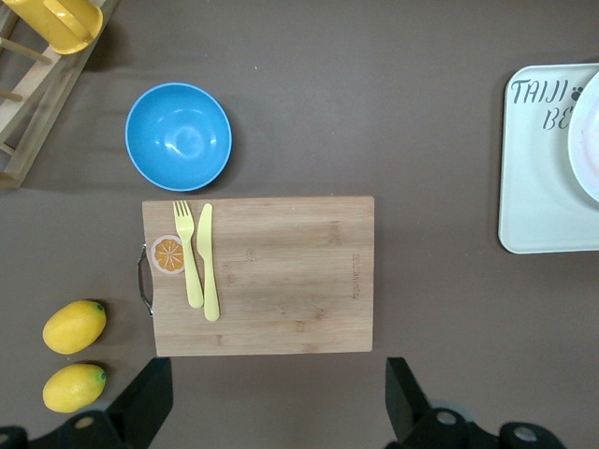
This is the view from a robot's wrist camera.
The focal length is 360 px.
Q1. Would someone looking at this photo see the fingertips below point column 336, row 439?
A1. No.

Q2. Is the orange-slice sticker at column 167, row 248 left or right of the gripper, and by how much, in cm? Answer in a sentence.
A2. To be in line with the orange-slice sticker at column 167, row 248, the fingertips should slide 18.6 centimetres to the left.

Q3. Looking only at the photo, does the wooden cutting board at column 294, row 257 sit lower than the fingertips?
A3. No.

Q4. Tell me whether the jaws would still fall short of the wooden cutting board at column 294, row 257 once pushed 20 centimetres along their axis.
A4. Yes.

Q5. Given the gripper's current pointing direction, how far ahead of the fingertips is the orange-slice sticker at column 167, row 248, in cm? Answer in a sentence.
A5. The along-axis distance from the fingertips to the orange-slice sticker at column 167, row 248 works out to 36.0 centimetres.

